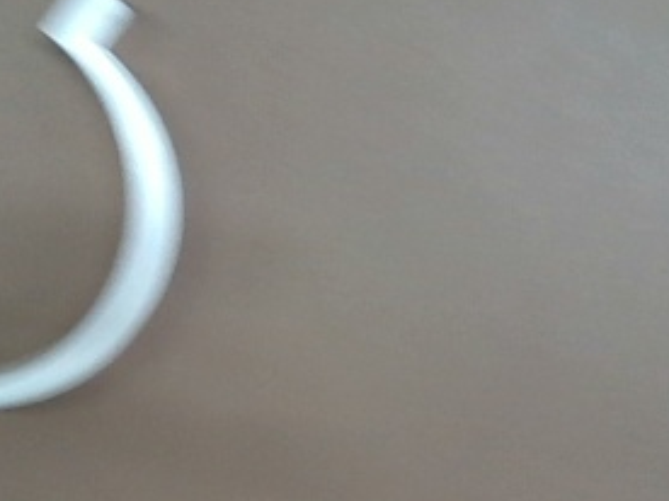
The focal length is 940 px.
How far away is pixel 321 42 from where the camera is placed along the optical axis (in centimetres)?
37.3

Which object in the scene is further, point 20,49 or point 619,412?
point 619,412

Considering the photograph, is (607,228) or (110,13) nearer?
(110,13)

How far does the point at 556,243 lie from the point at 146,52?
0.181 metres

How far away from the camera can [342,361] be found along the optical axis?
0.389 meters

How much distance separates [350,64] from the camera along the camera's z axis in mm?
375

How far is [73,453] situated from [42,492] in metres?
0.022

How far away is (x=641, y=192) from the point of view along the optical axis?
15.29 inches

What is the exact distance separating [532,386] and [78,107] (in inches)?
8.53

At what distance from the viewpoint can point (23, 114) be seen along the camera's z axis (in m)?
0.370

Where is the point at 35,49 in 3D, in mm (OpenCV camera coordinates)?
(-115, -77, 367)

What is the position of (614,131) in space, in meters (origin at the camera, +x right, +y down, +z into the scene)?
(0.113, -0.048, 0.385)

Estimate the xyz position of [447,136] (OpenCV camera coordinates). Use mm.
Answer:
(45, -45, 381)

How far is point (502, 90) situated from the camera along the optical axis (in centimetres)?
38.0

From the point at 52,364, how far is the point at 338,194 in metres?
0.132

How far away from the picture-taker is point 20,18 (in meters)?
0.365

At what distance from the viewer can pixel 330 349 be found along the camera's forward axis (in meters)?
0.388

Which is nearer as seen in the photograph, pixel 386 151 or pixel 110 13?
pixel 110 13

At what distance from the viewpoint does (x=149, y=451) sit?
0.389 meters

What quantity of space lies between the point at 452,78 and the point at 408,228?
0.202ft

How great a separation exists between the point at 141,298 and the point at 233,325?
4.0 centimetres
